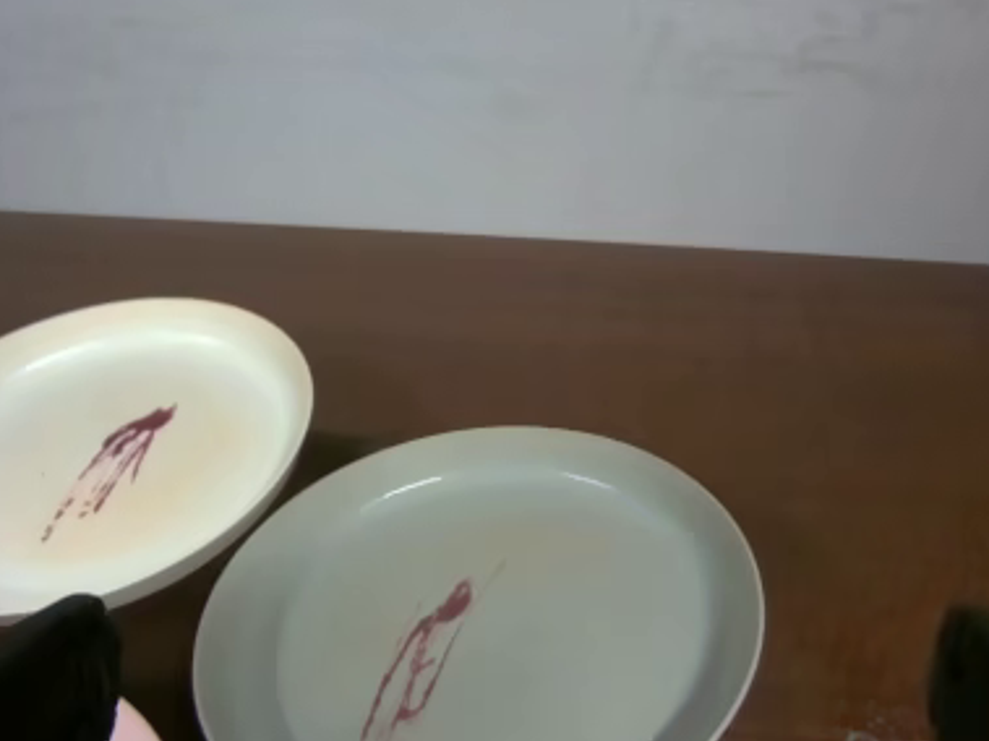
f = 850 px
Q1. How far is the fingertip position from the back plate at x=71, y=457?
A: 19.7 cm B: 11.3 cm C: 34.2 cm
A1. C

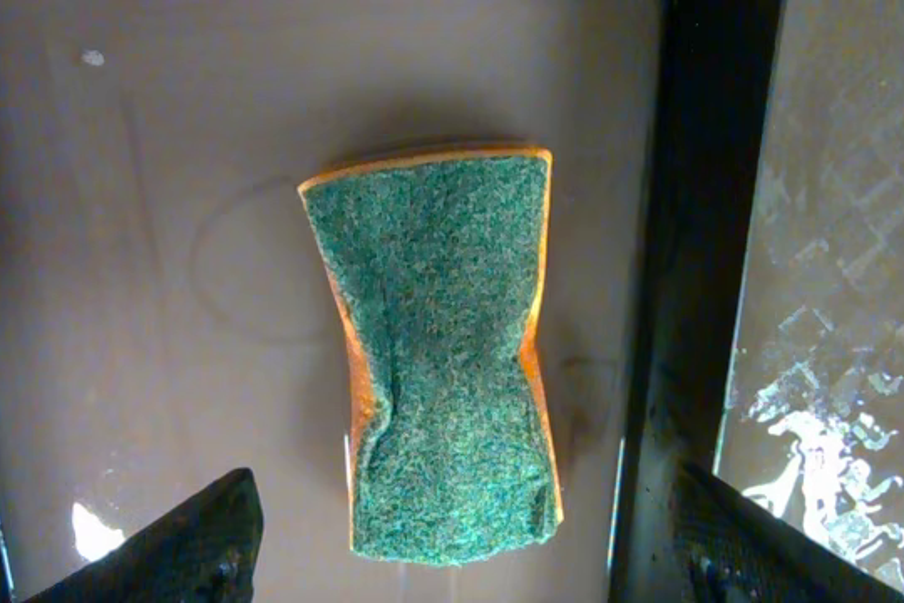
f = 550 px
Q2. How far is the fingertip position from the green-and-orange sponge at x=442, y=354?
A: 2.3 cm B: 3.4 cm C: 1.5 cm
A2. B

